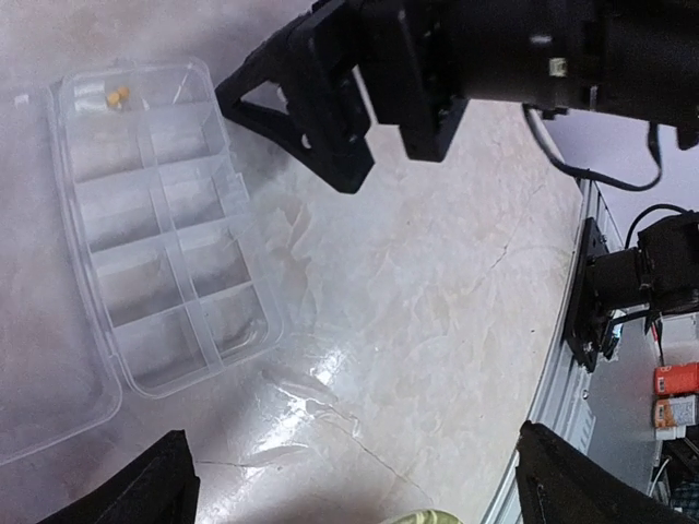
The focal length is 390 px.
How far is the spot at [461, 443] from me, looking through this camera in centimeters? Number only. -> 21
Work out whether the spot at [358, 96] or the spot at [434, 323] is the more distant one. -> spot at [434, 323]
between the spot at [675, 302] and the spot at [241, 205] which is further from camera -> spot at [675, 302]
